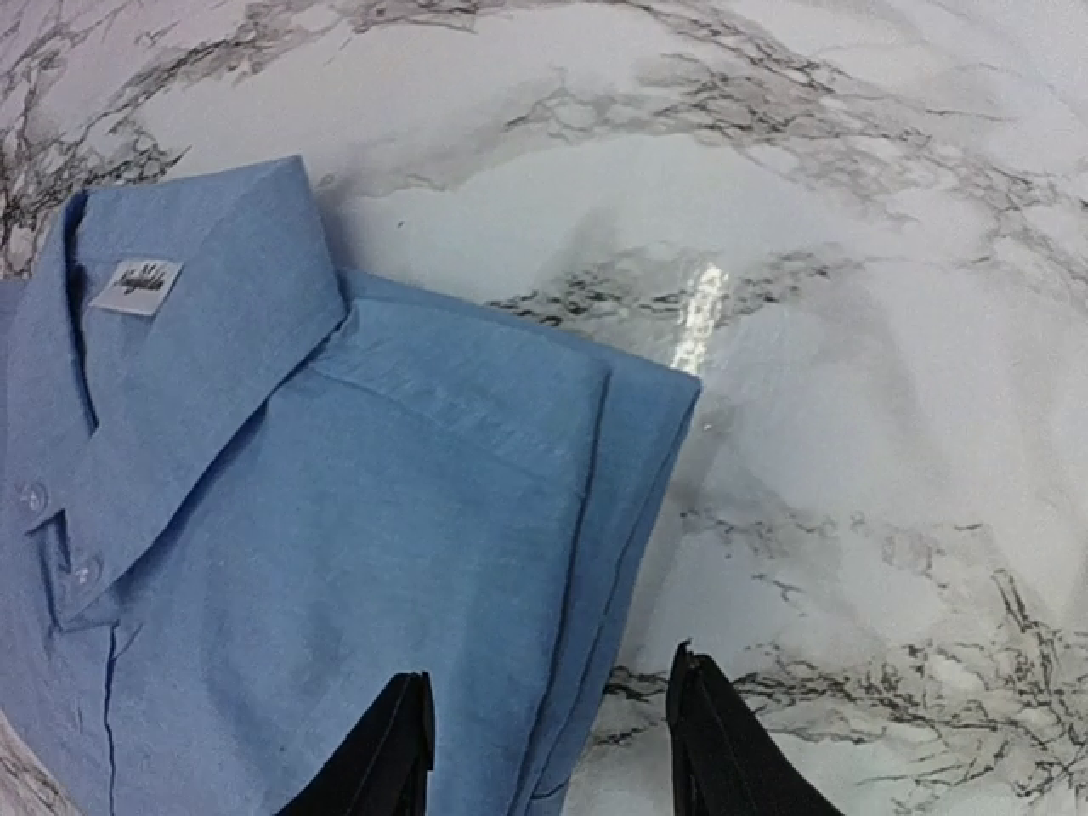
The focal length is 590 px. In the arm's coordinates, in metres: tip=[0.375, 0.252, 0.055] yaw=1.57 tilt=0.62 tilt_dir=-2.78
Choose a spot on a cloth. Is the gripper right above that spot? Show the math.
Cloth: pixel (293, 488)
Going straight down, the gripper lands at: (557, 667)
Offset right in the image ≈ -0.058 m
Offset up in the image ≈ 0.036 m
Image right, in the arm's axes = (cos(yaw), sin(yaw)) = (cos(1.57), sin(1.57)) = (0.001, 1.000)
Image up, in the arm's axes = (-sin(yaw), cos(yaw)) = (-1.000, 0.001)
Move = offset right × image right + offset up × image up = -0.058 × (0.001, 1.000) + 0.036 × (-1.000, 0.001) = (-0.036, -0.058) m
New position = tip + move = (0.375, 0.252) + (-0.036, -0.058) = (0.339, 0.194) m
Length of the move = √((-0.036)² + (-0.058)²) = 0.068 m
Lined up (within 0.02 m)? 0.068 ≥ 0.02, so no
